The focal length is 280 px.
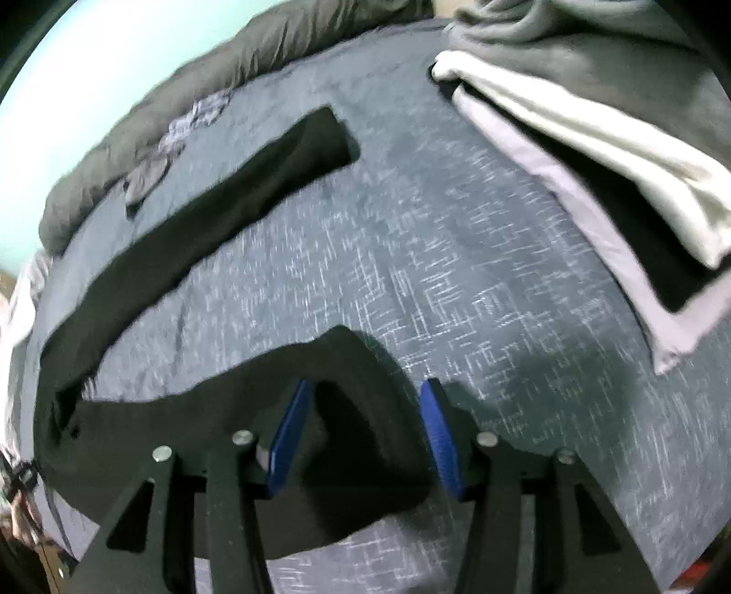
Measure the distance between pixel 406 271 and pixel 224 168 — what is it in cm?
36.0

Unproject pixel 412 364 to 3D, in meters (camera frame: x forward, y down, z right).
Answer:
(0.152, 0.028, 0.027)

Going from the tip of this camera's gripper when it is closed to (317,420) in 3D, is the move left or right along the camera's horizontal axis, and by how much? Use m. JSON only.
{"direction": "left", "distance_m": 0.026}

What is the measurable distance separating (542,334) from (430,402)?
0.257 feet

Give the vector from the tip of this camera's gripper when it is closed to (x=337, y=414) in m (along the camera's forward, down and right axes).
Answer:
(0.013, 0.017, -0.015)

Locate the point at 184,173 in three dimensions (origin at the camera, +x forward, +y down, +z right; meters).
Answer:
(0.417, -0.276, -0.353)

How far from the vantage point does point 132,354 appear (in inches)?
10.12

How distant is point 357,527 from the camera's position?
117 mm

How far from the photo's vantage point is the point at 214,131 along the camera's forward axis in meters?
0.478

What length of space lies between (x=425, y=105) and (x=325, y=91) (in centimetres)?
23.0

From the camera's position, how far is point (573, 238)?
0.464ft

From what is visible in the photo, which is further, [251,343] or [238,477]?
[251,343]

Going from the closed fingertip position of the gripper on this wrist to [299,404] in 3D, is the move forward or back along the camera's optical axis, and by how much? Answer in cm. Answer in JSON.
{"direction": "back", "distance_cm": 2.6}

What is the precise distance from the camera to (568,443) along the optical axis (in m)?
0.102

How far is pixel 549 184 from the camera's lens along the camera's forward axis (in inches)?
6.15

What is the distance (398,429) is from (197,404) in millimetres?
147

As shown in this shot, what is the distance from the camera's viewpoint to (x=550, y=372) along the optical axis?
121 mm

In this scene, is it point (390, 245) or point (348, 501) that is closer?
point (348, 501)

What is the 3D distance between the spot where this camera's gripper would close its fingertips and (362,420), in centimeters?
2.1

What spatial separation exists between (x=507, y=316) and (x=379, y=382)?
80mm

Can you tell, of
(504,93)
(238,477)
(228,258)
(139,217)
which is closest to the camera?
(238,477)

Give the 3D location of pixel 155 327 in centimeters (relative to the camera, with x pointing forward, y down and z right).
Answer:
(25.9, 1.5, -24.2)

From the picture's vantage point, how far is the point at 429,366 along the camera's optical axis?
14.8 centimetres

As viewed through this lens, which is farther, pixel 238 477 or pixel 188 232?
pixel 188 232

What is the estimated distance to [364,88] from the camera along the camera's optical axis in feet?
1.115

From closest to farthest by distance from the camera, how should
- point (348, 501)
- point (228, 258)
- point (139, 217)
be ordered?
point (348, 501), point (228, 258), point (139, 217)

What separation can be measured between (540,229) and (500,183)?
0.051m
